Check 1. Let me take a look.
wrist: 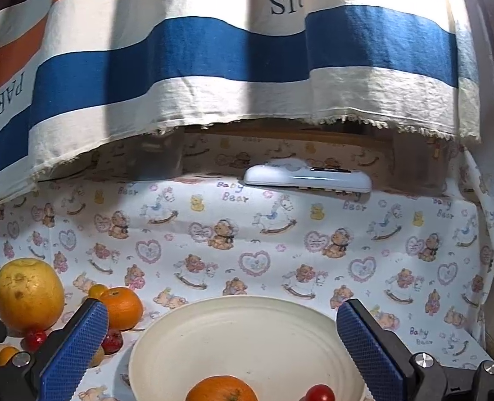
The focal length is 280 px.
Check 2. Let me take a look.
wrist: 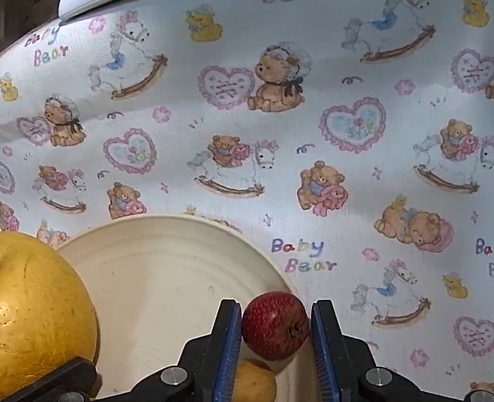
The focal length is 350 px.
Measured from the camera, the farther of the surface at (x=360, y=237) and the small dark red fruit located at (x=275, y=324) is the surface at (x=360, y=237).
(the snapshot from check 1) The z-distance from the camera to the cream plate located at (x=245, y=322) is 27 centimetres.
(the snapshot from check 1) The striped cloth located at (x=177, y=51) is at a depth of 22 centimetres.
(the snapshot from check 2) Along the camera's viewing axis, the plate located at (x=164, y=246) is 20 centimetres out.
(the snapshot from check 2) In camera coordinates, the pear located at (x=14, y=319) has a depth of 11 centimetres.
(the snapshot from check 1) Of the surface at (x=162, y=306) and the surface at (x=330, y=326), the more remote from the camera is the surface at (x=162, y=306).
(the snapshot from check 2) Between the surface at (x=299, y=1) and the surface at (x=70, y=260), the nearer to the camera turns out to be the surface at (x=299, y=1).
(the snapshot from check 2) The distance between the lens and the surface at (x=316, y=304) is 11 centimetres.
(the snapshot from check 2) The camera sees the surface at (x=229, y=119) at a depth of 18 centimetres.
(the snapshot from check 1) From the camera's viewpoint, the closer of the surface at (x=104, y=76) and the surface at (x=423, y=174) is the surface at (x=104, y=76).
